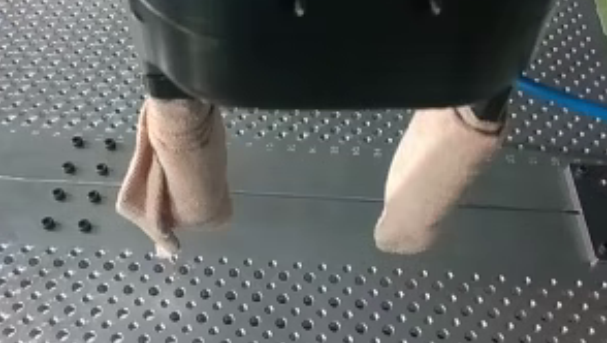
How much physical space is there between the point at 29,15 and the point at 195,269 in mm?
386

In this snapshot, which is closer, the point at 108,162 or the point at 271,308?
the point at 271,308

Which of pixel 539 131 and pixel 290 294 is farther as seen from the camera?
pixel 539 131

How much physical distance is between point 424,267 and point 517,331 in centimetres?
8.2

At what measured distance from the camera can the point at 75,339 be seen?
45.6 cm

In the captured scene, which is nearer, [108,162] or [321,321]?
[321,321]

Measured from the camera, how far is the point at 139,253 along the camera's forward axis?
1.656 feet

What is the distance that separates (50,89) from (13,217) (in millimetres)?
156

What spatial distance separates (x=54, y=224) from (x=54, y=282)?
2.15 inches

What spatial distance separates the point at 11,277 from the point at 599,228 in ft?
1.57

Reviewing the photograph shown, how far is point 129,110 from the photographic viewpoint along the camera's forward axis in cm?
60.4

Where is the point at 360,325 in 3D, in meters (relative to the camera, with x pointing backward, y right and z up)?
(-0.478, 0.043, -0.116)

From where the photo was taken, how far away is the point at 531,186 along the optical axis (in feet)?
1.86

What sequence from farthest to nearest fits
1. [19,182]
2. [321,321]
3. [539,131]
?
[539,131] → [19,182] → [321,321]

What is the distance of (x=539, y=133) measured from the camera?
24.02 inches

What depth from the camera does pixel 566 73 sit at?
663mm

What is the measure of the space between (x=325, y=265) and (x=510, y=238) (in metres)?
0.16

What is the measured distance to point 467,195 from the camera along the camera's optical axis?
1.835 ft

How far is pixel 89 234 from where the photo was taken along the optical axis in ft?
1.69

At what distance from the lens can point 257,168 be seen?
566mm

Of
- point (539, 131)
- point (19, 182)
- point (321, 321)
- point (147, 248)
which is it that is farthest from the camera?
point (539, 131)

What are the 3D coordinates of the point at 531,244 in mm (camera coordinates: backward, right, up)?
(-529, 188, -61)

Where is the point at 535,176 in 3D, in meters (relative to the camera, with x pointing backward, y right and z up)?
(-0.575, 0.208, -0.005)
